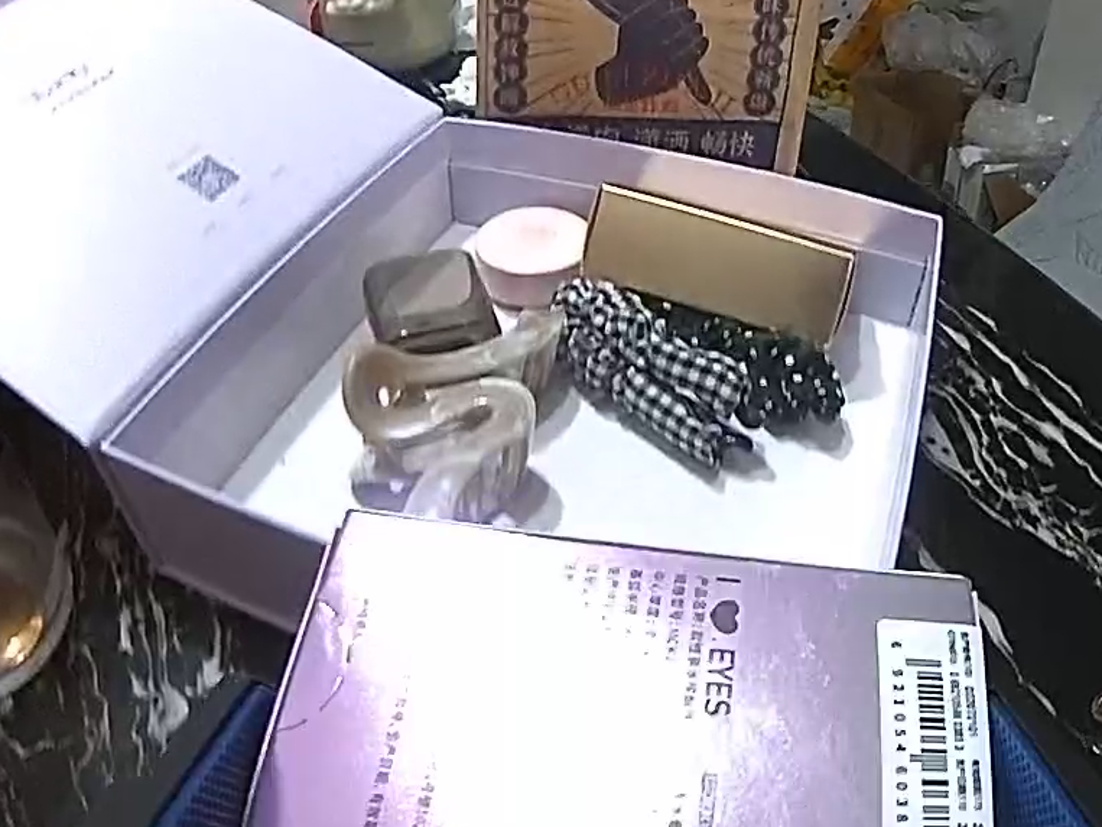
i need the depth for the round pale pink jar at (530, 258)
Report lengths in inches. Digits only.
13.9
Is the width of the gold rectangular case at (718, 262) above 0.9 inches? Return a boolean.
True
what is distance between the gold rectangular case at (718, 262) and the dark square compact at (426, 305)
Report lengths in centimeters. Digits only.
10.7
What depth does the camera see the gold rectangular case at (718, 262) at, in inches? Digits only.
12.6
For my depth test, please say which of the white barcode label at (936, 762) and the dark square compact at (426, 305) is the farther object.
dark square compact
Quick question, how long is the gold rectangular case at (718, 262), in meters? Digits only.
0.100
